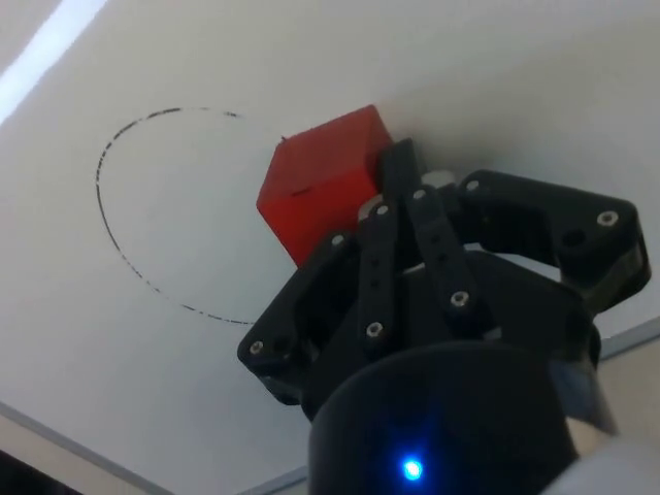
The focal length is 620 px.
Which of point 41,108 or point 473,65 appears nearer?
point 473,65

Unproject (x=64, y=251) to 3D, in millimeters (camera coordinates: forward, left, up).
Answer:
(356, 151, 4)

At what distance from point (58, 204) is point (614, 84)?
0.27m

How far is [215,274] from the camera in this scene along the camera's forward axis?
0.35 m

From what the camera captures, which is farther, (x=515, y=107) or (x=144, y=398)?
(x=144, y=398)

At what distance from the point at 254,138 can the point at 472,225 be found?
0.13m

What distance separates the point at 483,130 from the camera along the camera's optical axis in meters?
0.27

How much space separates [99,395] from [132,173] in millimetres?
211

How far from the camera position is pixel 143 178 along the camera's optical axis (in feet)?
1.03

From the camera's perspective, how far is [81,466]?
0.54 metres

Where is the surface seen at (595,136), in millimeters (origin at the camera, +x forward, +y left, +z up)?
(268, -112, 52)

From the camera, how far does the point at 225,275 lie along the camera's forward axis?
35.3 centimetres

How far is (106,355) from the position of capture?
41.9 cm

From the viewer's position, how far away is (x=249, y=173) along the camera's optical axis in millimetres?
303

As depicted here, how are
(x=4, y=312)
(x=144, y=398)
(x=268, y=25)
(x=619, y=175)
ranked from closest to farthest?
1. (x=268, y=25)
2. (x=619, y=175)
3. (x=4, y=312)
4. (x=144, y=398)

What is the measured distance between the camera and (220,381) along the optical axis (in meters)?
0.42

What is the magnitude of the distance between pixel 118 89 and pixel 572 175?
206 millimetres
